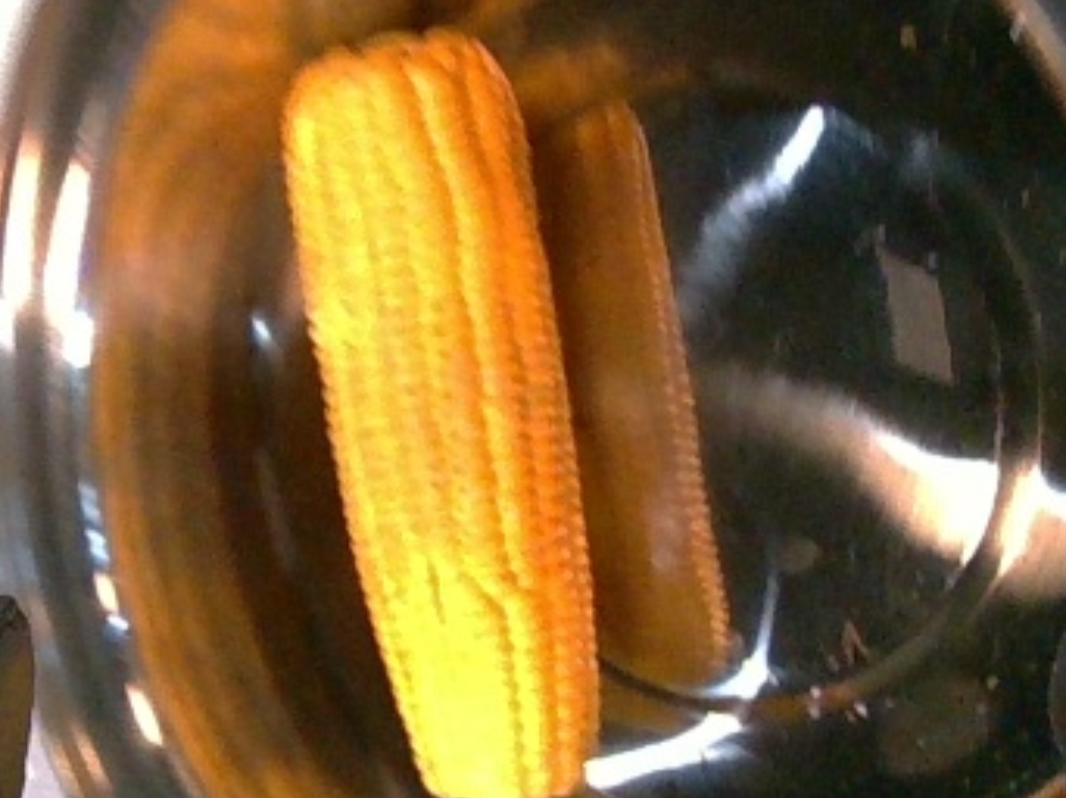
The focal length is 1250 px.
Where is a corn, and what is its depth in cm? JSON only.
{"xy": [400, 132], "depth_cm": 23.1}
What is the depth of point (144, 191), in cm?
25.2
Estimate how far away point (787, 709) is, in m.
0.262
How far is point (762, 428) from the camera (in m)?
0.259
